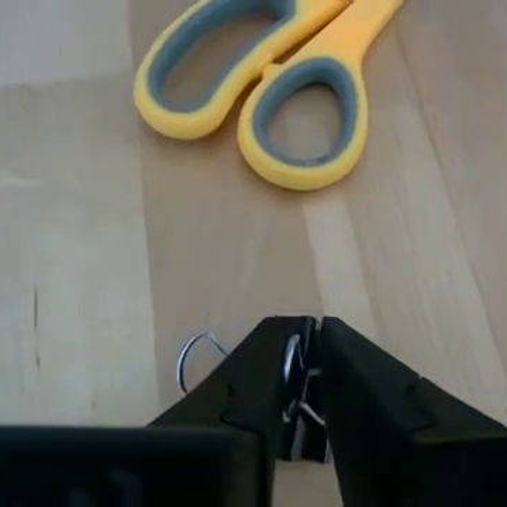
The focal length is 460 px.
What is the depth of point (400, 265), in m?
0.13
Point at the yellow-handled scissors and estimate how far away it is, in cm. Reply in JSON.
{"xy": [347, 21], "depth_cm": 15.3}
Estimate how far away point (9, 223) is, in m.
0.13
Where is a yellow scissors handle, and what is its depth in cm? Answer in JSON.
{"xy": [326, 62], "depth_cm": 14.6}
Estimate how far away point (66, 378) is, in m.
0.12
